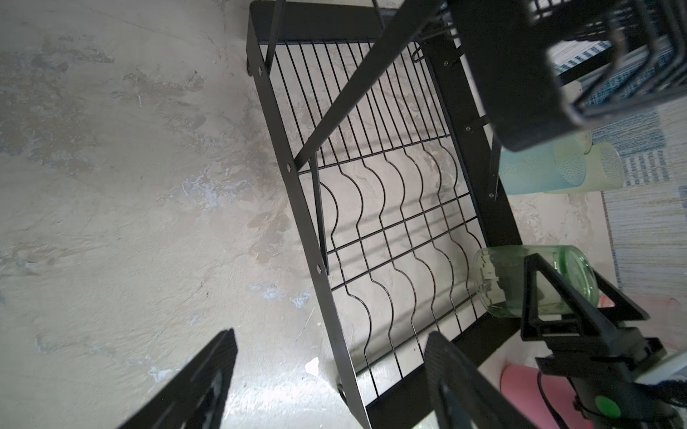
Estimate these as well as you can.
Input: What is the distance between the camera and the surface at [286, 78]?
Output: 12.1 inches
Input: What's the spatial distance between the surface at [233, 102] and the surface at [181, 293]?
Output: 7.9 inches
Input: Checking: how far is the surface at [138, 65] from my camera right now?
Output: 9.8 inches
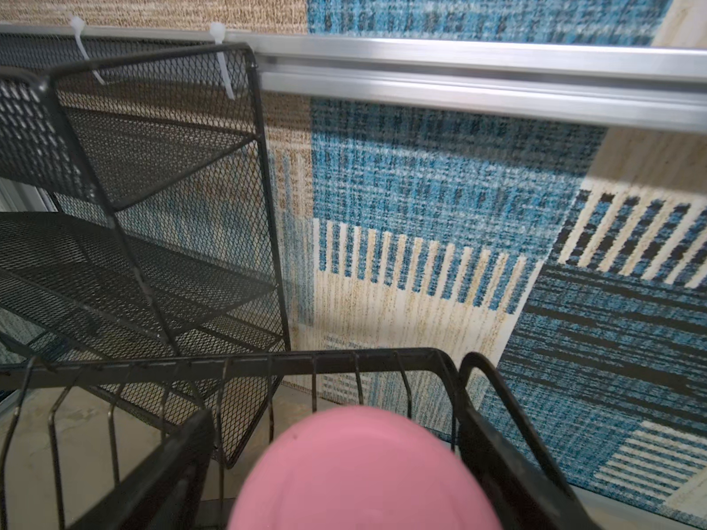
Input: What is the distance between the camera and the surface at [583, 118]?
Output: 5.9 inches
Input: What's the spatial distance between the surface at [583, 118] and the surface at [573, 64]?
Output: 0.9 inches
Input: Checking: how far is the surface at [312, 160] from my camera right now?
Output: 10.8 inches
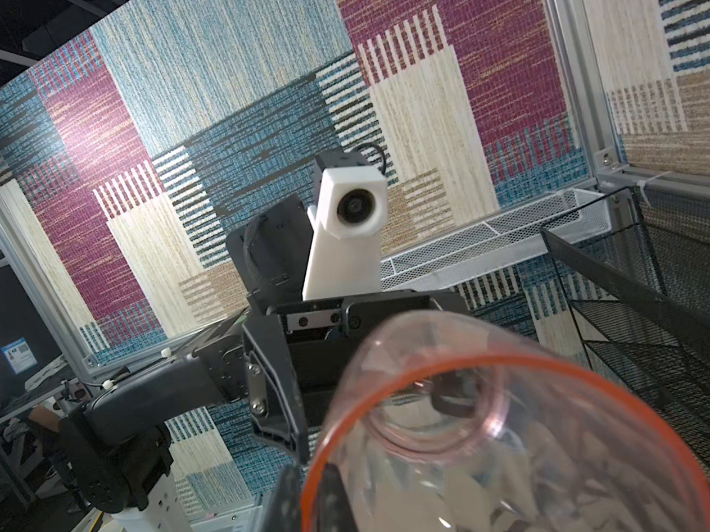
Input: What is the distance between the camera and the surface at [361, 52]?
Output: 24.1 inches
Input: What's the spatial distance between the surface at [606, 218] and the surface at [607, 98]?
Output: 6.6 inches
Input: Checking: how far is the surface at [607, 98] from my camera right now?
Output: 23.9 inches
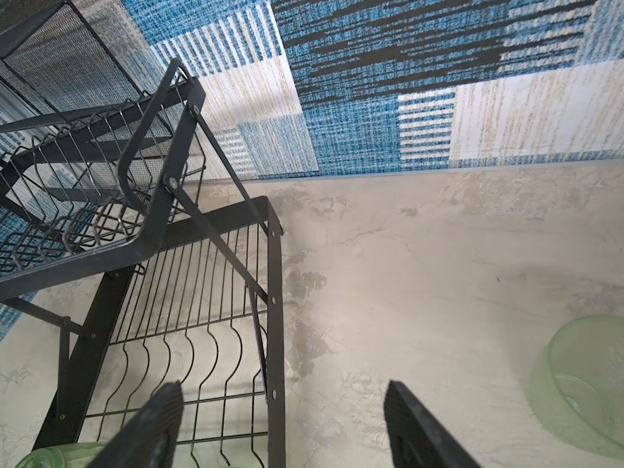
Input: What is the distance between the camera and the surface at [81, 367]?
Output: 14.0 inches
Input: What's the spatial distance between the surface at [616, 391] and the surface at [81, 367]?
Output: 22.6 inches
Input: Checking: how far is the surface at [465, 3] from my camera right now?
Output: 12.8 inches
